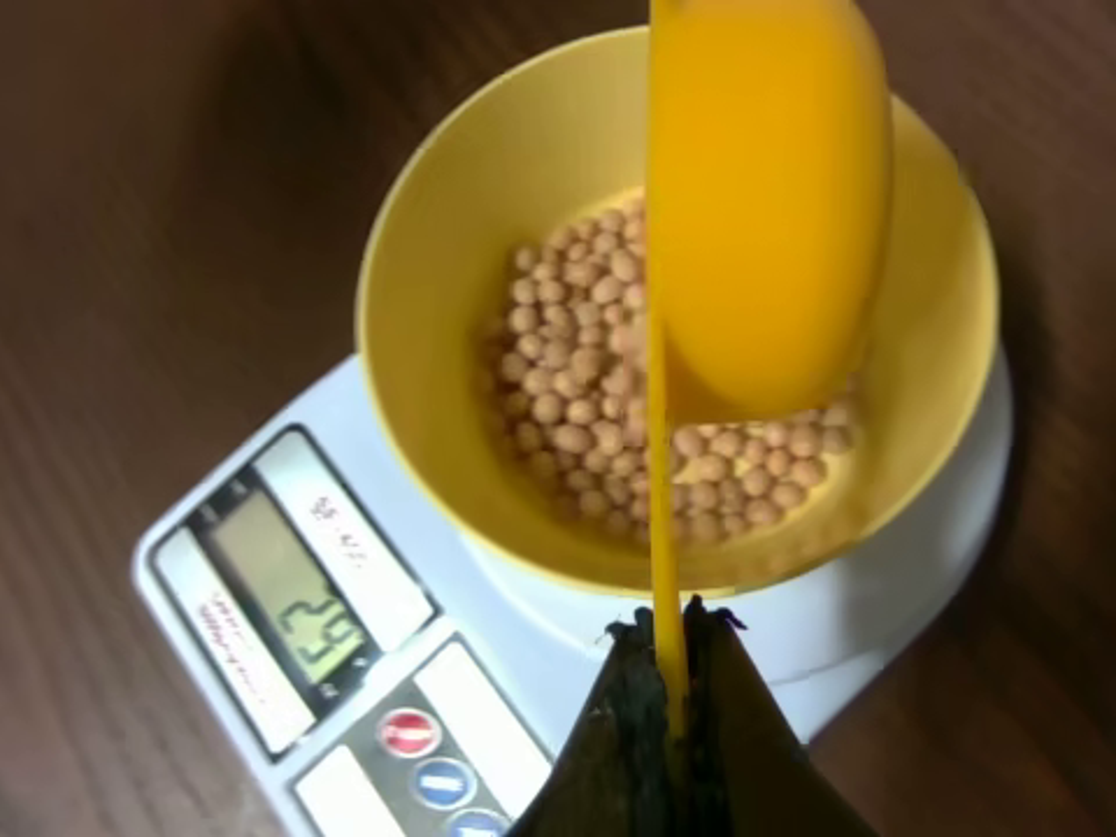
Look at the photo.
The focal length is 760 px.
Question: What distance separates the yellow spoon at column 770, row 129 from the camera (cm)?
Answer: 9.3 centimeters

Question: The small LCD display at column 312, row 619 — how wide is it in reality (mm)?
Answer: 19 millimeters

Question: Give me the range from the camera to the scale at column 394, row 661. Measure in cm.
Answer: 18.5 centimeters

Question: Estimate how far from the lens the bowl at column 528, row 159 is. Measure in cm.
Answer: 17.3 centimeters

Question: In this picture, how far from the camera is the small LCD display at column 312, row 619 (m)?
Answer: 0.191 meters

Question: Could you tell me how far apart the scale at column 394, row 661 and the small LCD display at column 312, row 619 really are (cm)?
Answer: 2.5 centimeters

